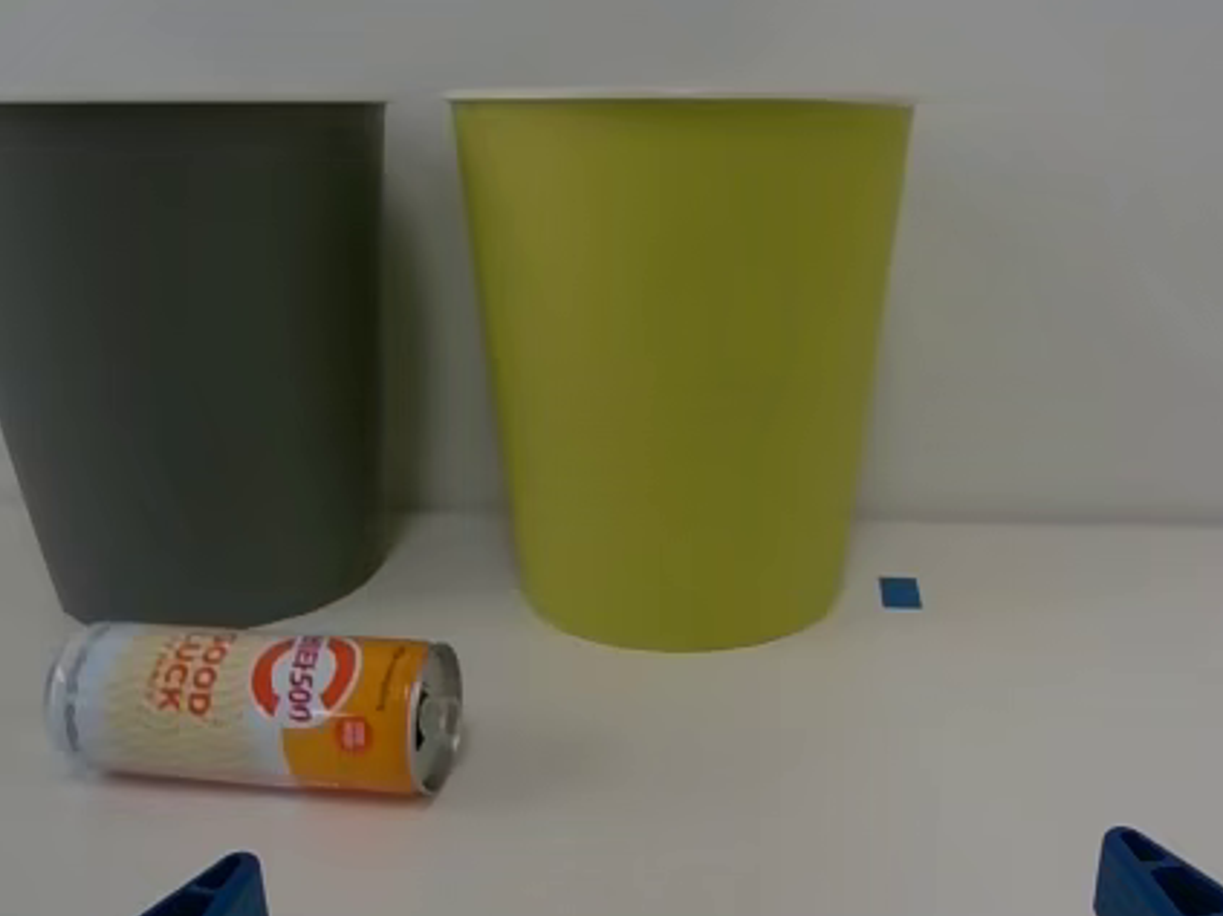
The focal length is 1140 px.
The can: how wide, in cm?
5.1 centimetres

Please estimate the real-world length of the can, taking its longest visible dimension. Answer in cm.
14.0 centimetres

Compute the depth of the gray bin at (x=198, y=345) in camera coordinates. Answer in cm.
46.4 centimetres

